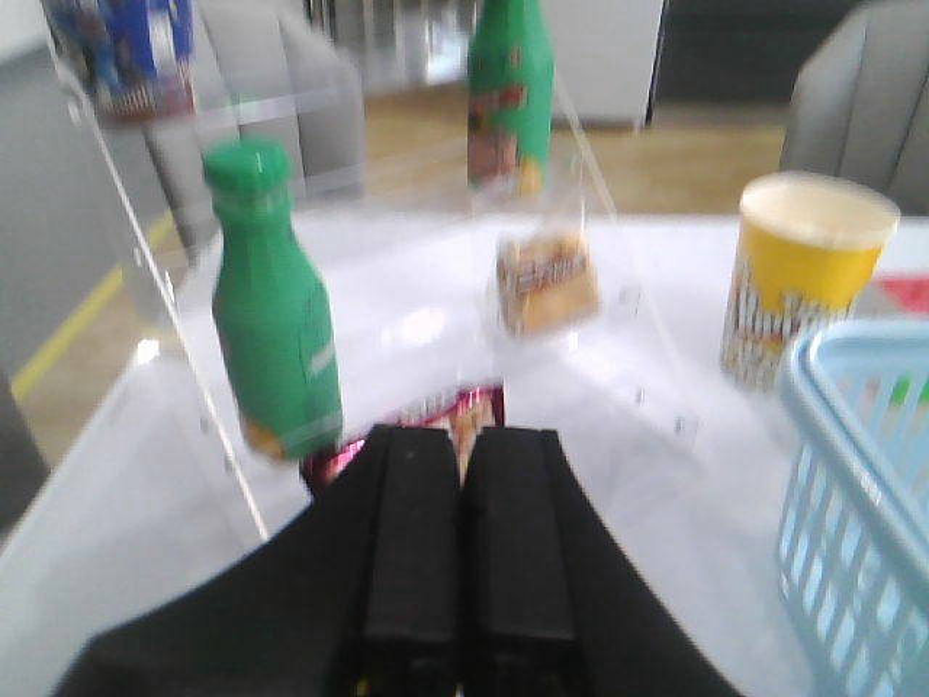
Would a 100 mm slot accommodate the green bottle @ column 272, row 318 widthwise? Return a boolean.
true
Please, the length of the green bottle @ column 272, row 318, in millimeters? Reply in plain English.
The true length of the green bottle @ column 272, row 318, not its pixel size, is 191 mm.
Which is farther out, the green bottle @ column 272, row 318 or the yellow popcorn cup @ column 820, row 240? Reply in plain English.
Of the green bottle @ column 272, row 318 and the yellow popcorn cup @ column 820, row 240, the more distant from the viewpoint is the yellow popcorn cup.
